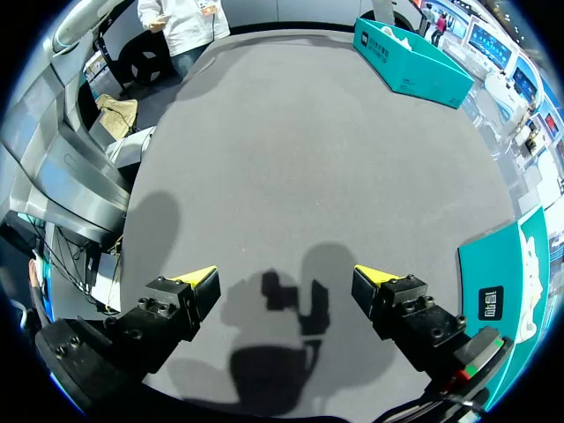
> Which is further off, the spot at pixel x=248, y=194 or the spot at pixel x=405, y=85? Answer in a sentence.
Comparing how far the spot at pixel x=248, y=194 and the spot at pixel x=405, y=85 are from the camera, the farther is the spot at pixel x=405, y=85.
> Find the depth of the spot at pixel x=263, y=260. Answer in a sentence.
Seen from the camera, the spot at pixel x=263, y=260 lies at a depth of 0.235 m.
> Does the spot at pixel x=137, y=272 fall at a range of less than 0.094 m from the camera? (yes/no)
No.
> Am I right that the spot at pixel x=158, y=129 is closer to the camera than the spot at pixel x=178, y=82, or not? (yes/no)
Yes.
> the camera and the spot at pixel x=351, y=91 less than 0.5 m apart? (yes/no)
Yes.
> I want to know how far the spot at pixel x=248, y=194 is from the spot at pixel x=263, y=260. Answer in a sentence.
Going straight from the spot at pixel x=248, y=194 to the spot at pixel x=263, y=260 covers 0.100 m.
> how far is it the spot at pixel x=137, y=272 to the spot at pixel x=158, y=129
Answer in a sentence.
The spot at pixel x=137, y=272 and the spot at pixel x=158, y=129 sit about 0.331 m from each other.
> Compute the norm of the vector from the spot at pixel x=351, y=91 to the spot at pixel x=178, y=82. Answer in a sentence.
The distance of the spot at pixel x=351, y=91 from the spot at pixel x=178, y=82 is about 2.300 m.
